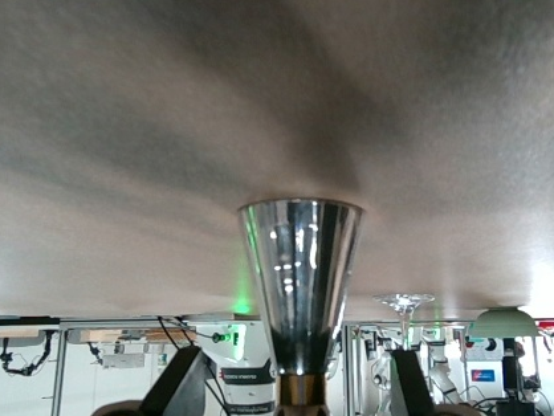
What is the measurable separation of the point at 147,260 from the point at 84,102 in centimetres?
18.3

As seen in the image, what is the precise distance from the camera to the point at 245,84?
7.6 centimetres

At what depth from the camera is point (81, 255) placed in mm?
242

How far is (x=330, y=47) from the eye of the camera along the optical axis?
0.066 metres

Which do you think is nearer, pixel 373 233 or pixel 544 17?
pixel 544 17

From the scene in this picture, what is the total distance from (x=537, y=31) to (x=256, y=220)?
10.4 cm

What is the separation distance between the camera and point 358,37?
64 mm

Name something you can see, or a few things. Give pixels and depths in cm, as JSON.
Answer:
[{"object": "shiny metal jigger", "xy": [298, 272], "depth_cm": 15.2}]

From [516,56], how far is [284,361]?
4.58 inches

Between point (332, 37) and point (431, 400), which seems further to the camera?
point (431, 400)

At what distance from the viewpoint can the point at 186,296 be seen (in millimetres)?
526

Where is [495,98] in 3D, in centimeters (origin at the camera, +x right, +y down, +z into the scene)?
(3.5, -1.7, 7.8)

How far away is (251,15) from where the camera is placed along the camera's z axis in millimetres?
60

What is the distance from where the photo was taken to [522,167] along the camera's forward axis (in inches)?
4.42

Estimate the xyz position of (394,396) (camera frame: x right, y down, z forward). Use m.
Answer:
(0.034, 0.054, 0.145)

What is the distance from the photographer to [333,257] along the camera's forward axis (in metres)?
0.153

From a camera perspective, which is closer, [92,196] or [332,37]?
[332,37]
